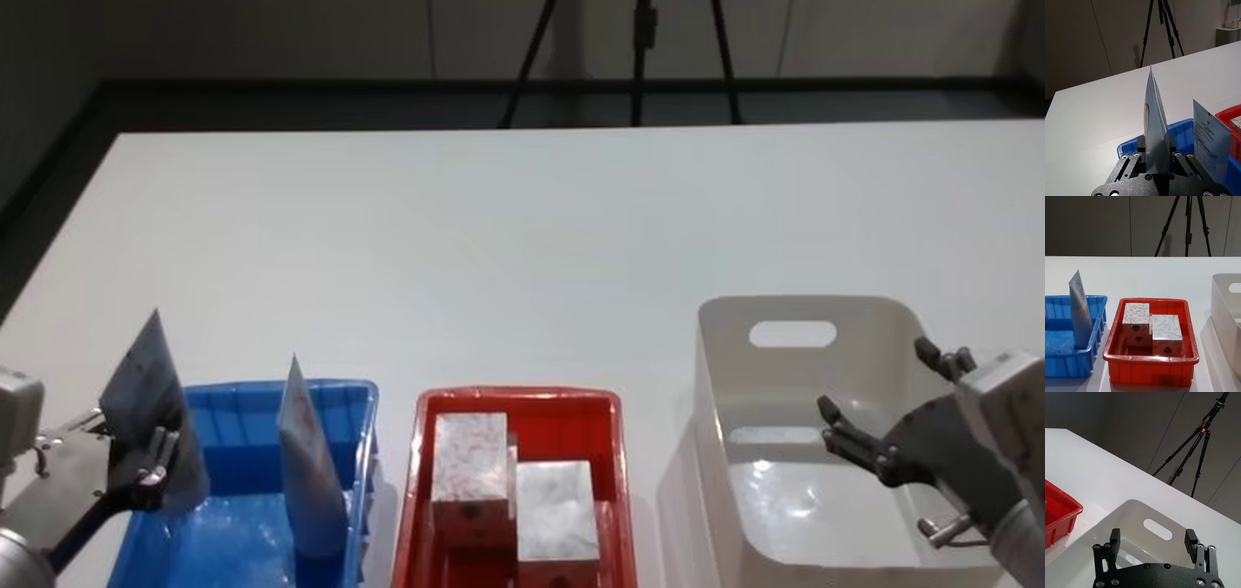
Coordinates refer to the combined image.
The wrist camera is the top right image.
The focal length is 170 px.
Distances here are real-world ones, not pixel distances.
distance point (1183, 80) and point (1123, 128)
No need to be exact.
34 cm
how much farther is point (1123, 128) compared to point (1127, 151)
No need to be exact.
17 cm
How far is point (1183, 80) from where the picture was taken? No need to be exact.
72 cm
